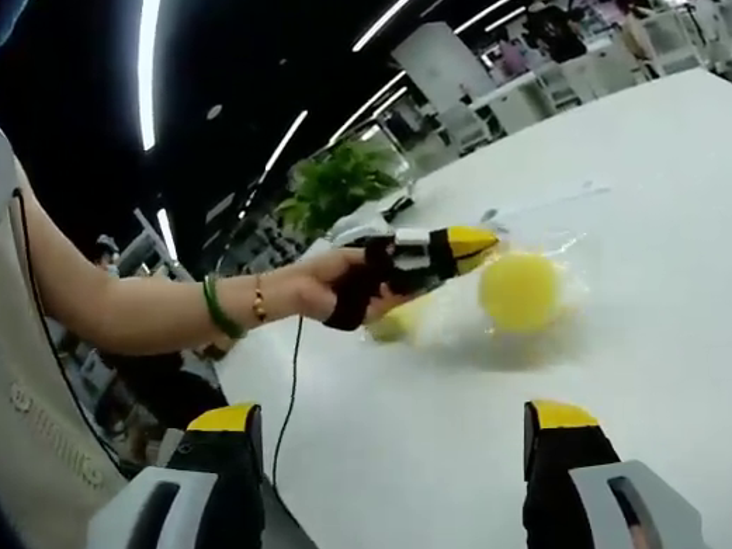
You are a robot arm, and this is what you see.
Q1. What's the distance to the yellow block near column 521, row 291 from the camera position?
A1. Roughly 248mm.

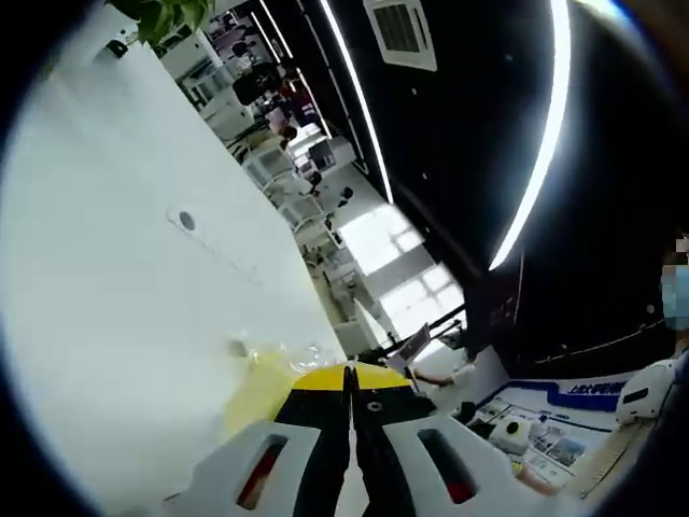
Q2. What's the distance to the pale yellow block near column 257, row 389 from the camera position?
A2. Roughly 285mm.

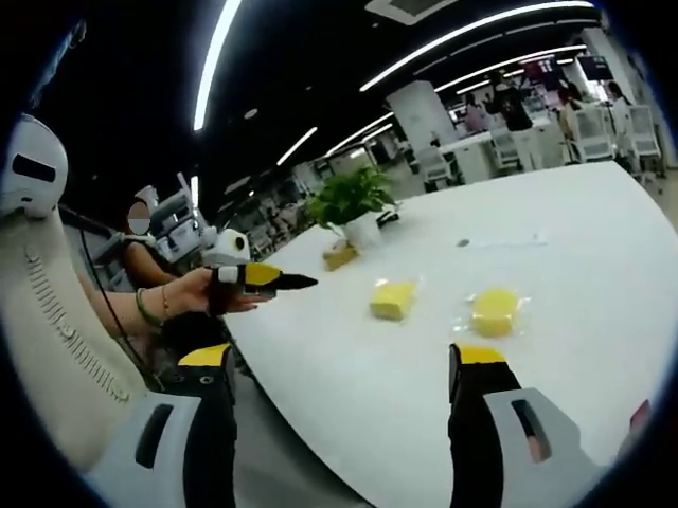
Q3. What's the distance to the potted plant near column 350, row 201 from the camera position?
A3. Roughly 824mm.

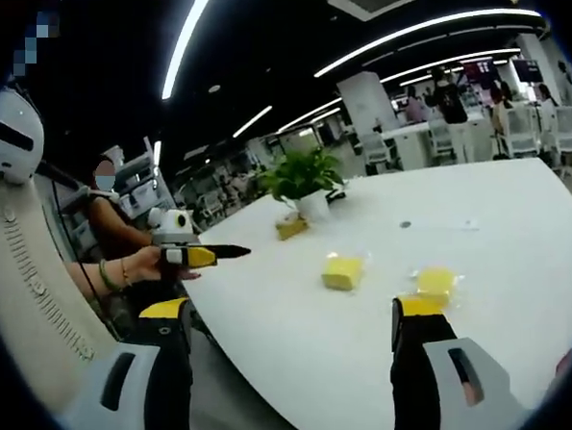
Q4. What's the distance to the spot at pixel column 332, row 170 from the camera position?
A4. Roughly 882mm.

